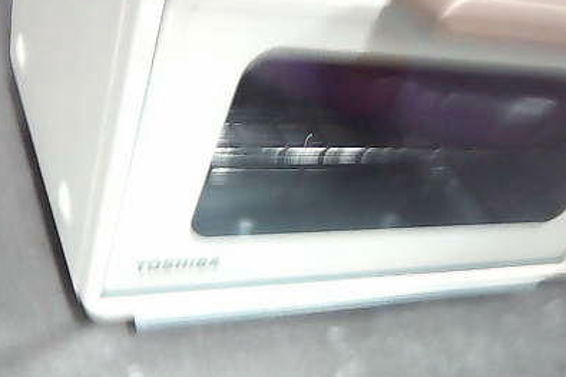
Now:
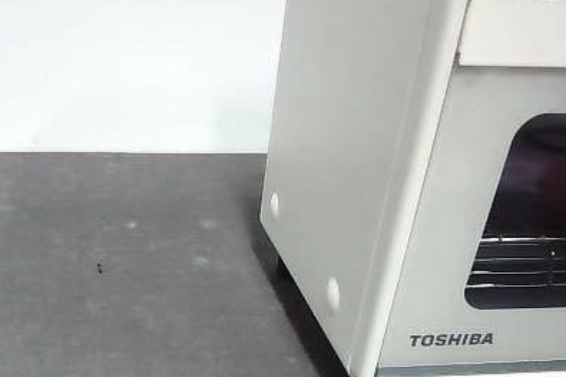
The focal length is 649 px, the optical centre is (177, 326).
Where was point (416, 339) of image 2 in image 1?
[142, 263]
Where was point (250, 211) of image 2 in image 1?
[7, 28]
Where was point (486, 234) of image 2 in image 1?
[213, 170]
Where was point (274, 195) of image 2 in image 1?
[20, 38]
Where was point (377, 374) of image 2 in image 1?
[103, 295]
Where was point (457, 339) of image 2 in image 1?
[184, 262]
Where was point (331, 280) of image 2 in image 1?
[63, 185]
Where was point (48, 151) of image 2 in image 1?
out of view
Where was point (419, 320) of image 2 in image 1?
[144, 248]
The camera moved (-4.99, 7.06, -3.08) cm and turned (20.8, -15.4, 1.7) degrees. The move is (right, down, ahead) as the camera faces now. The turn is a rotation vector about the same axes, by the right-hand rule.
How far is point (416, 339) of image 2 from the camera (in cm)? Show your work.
In image 1: (142, 263)
Lens distortion: small
Without the rotation = (142, 263) rotated by (-20.8, 15.4, -1.7) degrees = (324, 504)
Disparity in y = 504 - 339 = 165 px
Pixels from centre = 504 - 326 = 178 px
Depth = (focal length * move down - pixels from centre * move ahead) / disparity = (649 * 7.06 - 178 * (-3.08)) / 165 = (4581.94 - (-548.24)) / 165 = 5130.18 / 165 = 31.1 cm
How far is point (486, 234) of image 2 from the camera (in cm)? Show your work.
In image 1: (213, 170)
Lens distortion: small
Without the rotation = (213, 170) rotated by (-20.8, 15.4, -1.7) degrees = (393, 405)
Disparity in y = 405 - 234 = 171 px
Pixels from centre = 405 - 326 = 79 px
Depth = (focal length * move down - pixels from centre * move ahead) / disparity = (649 * 7.06 - 79 * (-3.08)) / 171 = (4581.94 - (-243.32)) / 171 = 4825.26 / 171 = 28.2 cm
